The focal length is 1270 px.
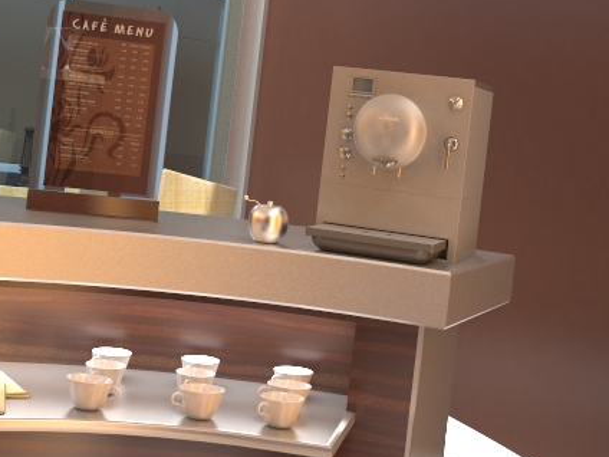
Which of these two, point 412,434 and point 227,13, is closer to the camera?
point 412,434

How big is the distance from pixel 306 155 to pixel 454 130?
4.81 m

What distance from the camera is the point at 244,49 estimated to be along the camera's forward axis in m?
7.74

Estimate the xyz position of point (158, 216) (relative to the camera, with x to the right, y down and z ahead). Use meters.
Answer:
(-0.30, -0.03, 2.63)

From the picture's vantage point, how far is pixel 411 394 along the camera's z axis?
2.32 m

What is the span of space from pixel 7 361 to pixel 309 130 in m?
4.85

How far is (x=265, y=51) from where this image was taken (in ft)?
25.2

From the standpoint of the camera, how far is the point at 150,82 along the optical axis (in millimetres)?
2486

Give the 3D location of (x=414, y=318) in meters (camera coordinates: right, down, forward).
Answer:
(0.19, 0.15, 2.24)

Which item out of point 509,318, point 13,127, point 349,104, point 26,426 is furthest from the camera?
point 13,127

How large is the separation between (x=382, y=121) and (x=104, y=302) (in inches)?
25.0

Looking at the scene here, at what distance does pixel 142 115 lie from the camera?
8.17 ft

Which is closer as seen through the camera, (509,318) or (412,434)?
(412,434)

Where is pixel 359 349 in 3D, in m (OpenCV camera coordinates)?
(0.10, 0.22, 2.33)

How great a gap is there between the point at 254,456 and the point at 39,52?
17.8 feet

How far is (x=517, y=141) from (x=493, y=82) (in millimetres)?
350

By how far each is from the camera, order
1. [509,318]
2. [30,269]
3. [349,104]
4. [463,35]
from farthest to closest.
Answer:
[463,35], [509,318], [349,104], [30,269]

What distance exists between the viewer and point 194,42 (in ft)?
24.9

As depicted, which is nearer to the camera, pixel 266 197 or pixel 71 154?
pixel 71 154

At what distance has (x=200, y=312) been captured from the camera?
2.47 meters

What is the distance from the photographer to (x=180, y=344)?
2.47m

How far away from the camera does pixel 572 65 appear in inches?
196

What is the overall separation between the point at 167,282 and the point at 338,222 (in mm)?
359
